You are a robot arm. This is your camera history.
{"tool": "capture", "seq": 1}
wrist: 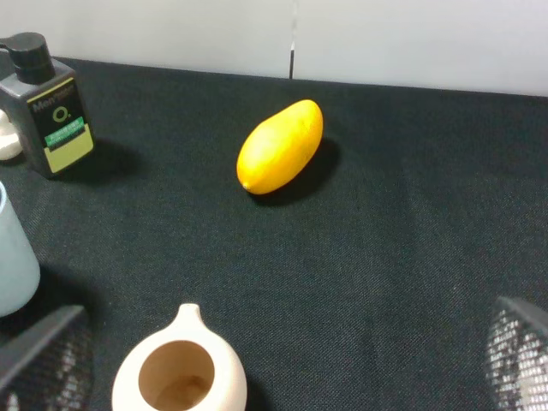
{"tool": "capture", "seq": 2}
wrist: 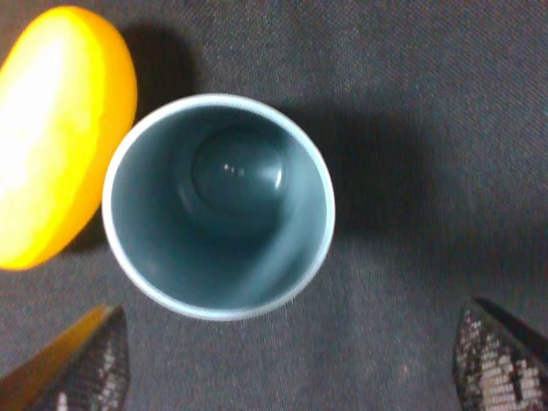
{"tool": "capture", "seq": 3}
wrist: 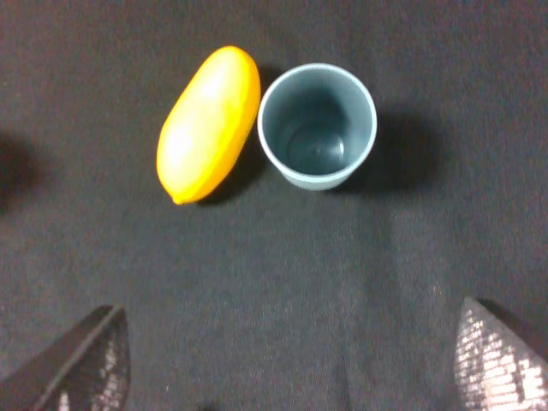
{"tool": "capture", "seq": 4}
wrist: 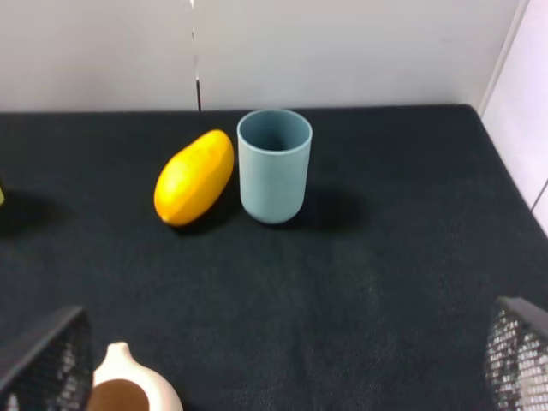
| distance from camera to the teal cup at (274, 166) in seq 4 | 47.8 cm. |
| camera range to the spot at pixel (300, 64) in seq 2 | 25.7 cm. |
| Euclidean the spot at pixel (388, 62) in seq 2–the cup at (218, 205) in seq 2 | 11.1 cm. |
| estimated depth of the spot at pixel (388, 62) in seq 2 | 25.9 cm. |
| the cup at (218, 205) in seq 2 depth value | 26.9 cm. |
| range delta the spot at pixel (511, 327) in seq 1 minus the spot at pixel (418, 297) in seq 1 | -34.3 cm. |
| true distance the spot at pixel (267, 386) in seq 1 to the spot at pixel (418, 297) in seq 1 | 15.1 cm. |
